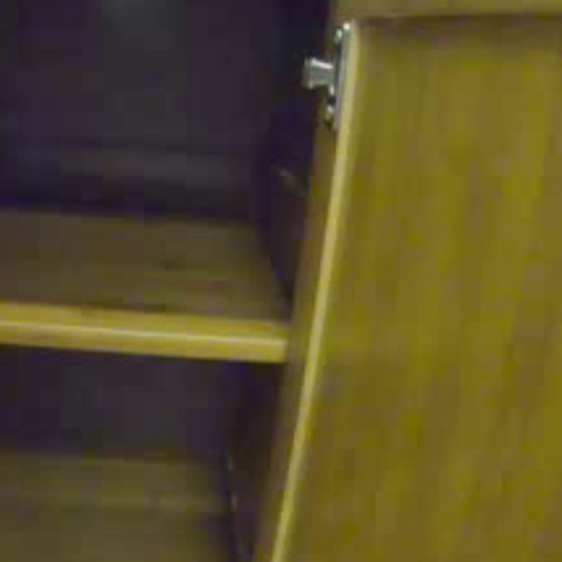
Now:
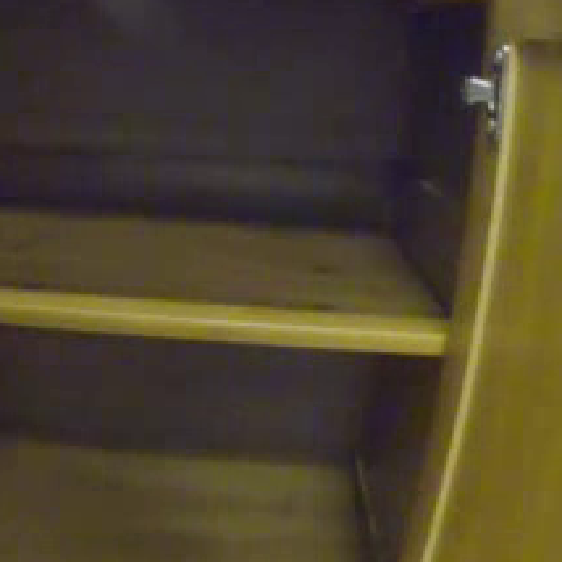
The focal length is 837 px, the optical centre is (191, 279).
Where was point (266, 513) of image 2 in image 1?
[119, 523]
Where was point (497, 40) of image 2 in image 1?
[339, 17]
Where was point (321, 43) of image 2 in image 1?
[186, 24]
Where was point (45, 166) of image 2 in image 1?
out of view
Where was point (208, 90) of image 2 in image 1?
[66, 74]
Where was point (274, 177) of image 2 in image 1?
[134, 165]
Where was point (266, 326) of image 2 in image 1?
[91, 329]
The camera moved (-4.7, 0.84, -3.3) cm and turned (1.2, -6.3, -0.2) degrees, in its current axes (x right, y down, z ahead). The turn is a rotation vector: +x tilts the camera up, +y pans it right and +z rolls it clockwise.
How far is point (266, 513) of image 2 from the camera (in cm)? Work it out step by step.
Match in image 1: (119, 523)
Lens distortion: too large to triangulate
Estimated depth ~ 76.3 cm
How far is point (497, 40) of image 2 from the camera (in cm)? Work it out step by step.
Match in image 1: (339, 17)
Lens distortion: too large to triangulate
Estimated depth ~ 41.2 cm
